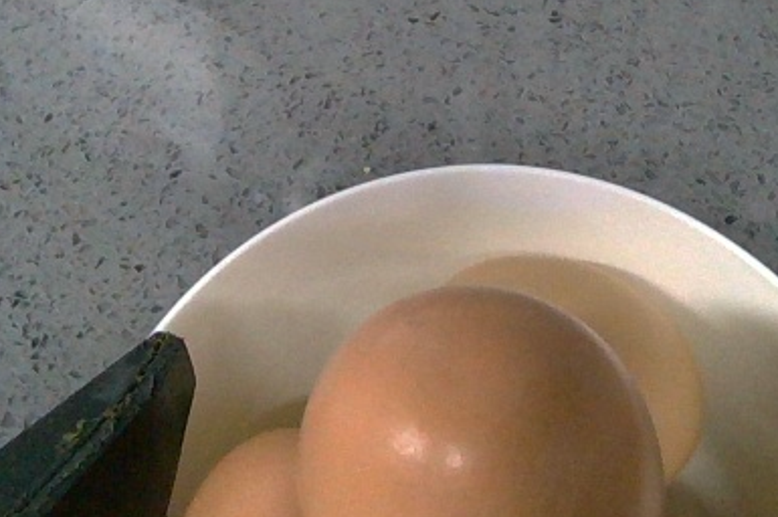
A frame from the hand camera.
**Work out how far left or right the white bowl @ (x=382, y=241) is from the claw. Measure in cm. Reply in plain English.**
Around 1.7 centimeters to the left.

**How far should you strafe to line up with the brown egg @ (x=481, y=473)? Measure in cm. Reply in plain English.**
Looks like 0.3 centimeters to the left.

